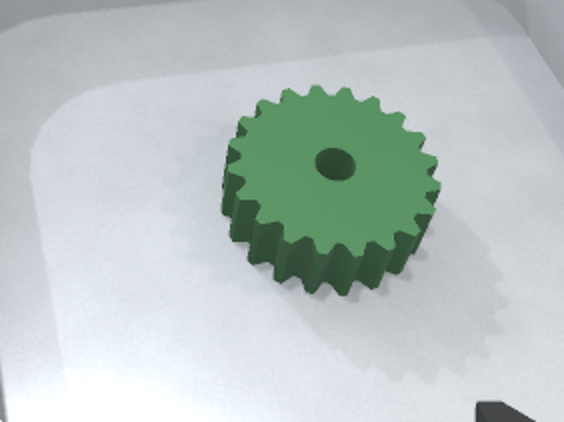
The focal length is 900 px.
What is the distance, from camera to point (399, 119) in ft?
0.794

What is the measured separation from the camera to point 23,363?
0.207m

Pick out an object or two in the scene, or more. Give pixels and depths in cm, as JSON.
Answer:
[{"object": "gear", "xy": [319, 211], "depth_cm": 22.0}, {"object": "tray", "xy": [361, 403], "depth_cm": 21.3}]

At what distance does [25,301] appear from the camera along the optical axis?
0.708 feet

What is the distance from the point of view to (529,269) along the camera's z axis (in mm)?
242

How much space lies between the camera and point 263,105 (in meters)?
0.238

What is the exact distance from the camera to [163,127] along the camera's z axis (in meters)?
0.253

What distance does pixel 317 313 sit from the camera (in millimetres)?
225
